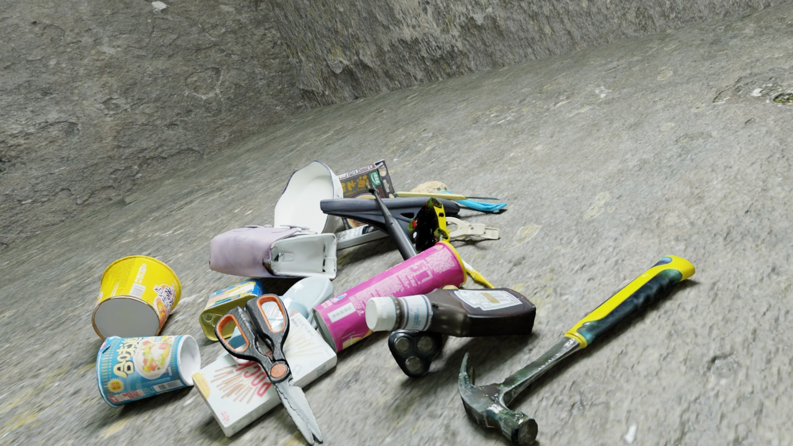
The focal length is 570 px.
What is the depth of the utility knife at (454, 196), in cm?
106.3
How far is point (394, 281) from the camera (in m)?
0.748
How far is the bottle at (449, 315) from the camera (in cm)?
64.0
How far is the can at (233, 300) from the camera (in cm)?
92.7
